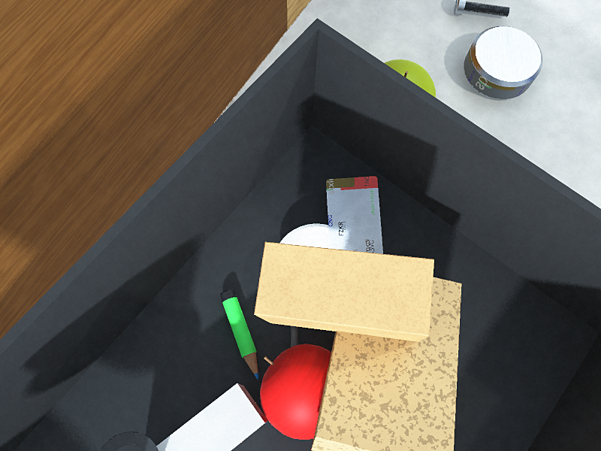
Prompt: Am I right that the box at (394, 386) is closer to the camera than the can at (502, 62), or not?
Response: Yes.

Prompt: Depth of the bolt at (480, 8) from the viewer? I need it in centimetres.
Response: Approximately 66.1cm.

Prompt: the surface at (150, 390) or the surface at (212, 140) nearer to camera
Response: The surface at (212, 140).

